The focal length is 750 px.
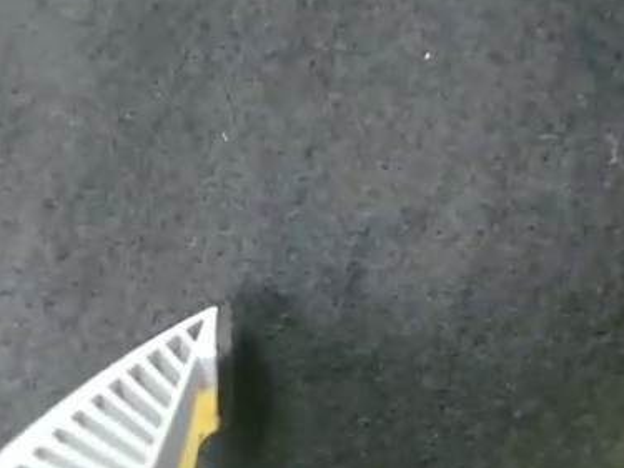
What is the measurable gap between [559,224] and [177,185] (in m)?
0.067

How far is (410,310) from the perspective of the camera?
0.436ft

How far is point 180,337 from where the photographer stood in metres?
0.115

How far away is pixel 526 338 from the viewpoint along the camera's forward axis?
134 mm

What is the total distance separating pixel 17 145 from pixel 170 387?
5.4 cm

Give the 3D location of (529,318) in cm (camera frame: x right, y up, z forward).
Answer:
(3.7, -1.5, 13.4)

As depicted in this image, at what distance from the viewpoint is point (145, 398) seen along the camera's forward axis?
0.104 meters

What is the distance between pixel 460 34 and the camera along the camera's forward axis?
0.134 m

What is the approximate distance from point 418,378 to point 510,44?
60 millimetres

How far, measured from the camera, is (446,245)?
0.133 meters

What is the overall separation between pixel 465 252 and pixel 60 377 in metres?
0.073

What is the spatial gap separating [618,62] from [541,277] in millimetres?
40

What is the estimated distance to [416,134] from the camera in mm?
133

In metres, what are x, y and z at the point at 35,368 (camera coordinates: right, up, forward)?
(-0.048, -0.023, 0.129)

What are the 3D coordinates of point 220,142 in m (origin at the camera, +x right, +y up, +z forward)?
(-0.016, 0.016, 0.131)

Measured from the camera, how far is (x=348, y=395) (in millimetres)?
132

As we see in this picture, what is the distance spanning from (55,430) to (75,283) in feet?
0.121

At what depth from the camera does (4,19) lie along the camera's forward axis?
130 millimetres
